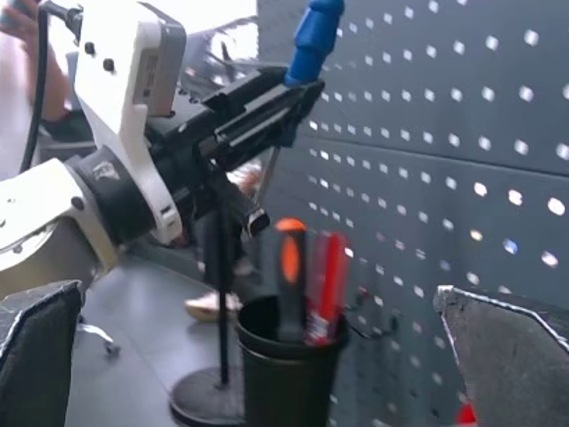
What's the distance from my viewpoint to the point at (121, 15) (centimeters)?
20.2 cm
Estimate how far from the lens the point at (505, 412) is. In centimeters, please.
8.8 cm
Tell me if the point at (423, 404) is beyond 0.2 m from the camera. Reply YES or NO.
YES
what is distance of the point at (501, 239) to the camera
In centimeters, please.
29.9 cm
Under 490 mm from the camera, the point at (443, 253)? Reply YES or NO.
YES
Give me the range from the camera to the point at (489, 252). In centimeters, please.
30.9 cm
